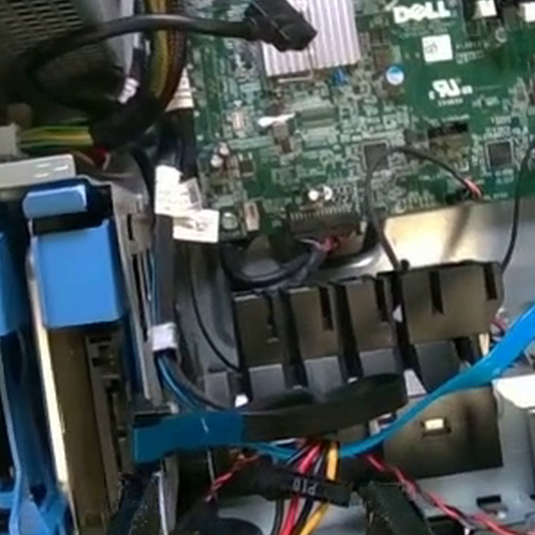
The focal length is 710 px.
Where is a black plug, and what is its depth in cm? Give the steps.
Position in the image: (279, 26)
Endpoints: (252, 4), (303, 49)
Span in the image = √((303 − 252)² + (49 − 4)²) = 68 px
Physical span ≈ 2.5 cm
Depth = focal length × physical span / span in the image = 710 × 2.5 / 68 = 26.1 cm
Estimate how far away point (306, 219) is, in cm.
33.1
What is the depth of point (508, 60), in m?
0.333
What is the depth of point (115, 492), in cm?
20.2
